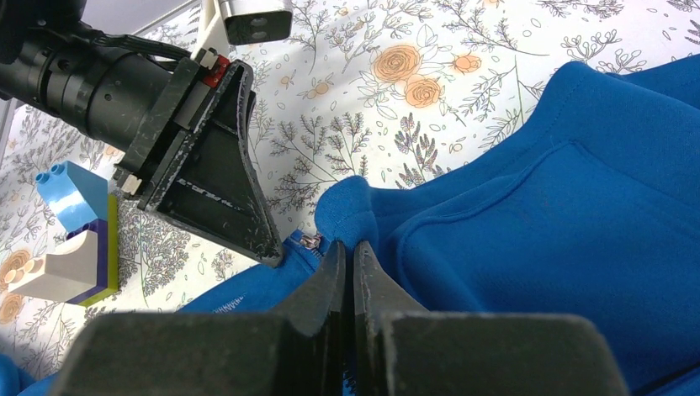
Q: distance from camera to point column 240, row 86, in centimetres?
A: 20.8
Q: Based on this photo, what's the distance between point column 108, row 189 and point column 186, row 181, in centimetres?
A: 18.6
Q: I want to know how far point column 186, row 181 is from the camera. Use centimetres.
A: 20.5
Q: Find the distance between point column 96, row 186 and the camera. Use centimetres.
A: 32.4
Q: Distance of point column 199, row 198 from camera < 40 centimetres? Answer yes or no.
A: yes
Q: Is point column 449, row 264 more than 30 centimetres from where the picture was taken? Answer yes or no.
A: no
